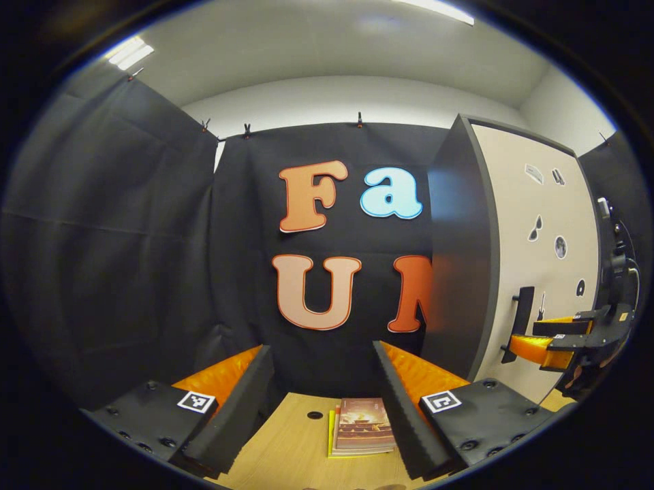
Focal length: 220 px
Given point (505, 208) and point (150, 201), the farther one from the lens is point (150, 201).
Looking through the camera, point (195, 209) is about seventy-seven centimetres away.
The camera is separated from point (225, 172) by ninety centimetres.
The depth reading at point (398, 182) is seventy-six centimetres.
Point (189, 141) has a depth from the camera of seventy-two centimetres.
